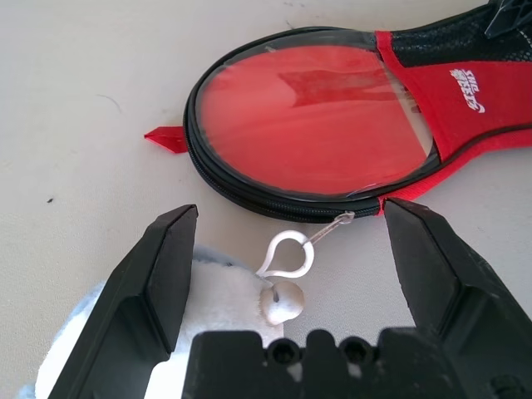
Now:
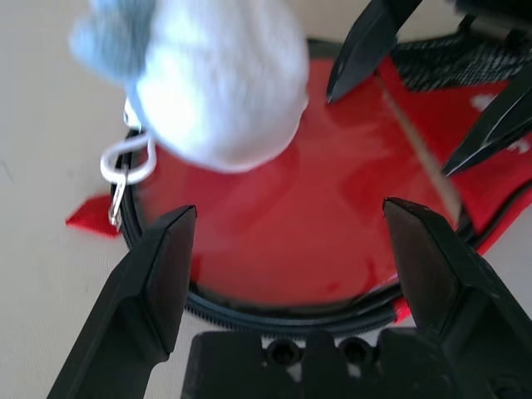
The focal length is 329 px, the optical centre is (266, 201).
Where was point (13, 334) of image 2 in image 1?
[109, 201]
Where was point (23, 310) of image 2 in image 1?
[115, 187]
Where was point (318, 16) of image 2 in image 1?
[341, 19]
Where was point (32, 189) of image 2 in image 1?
[120, 114]
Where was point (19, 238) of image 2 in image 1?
[111, 143]
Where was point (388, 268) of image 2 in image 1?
[390, 177]
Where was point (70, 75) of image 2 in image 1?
[148, 44]
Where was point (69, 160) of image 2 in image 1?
[148, 97]
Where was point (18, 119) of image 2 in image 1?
[109, 69]
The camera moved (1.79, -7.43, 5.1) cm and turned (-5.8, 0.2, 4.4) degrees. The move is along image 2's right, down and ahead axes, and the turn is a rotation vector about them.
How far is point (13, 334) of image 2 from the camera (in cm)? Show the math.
Same point in image 1: (109, 201)
Lens distortion: small
With the camera's turn undone = (109, 201) rotated by (5.8, -0.2, -4.4) degrees = (106, 180)
Shift in y = 180 - 334 = -154 px
Pixels from centre = 180 - 201 = -21 px
Depth = (focal length * move down - pixels from centre * move ahead) / shift = (329 * (-7.43) - (-21) * 5.1) / (-154) = (-2444.47 - (-107.1)) / (-154) = -2337.37 / (-154) = 15.2 cm
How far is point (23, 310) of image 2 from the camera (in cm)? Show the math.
Same point in image 1: (115, 187)
Lens distortion: small
With the camera's turn undone = (115, 187) rotated by (5.8, -0.2, -4.4) degrees = (111, 165)
Shift in y = 165 - 310 = -145 px
Pixels from centre = 165 - 201 = -36 px
Depth = (focal length * move down - pixels from centre * move ahead) / shift = (329 * (-7.43) - (-36) * 5.1) / (-145) = (-2444.47 - (-183.6)) / (-145) = -2260.87 / (-145) = 15.6 cm
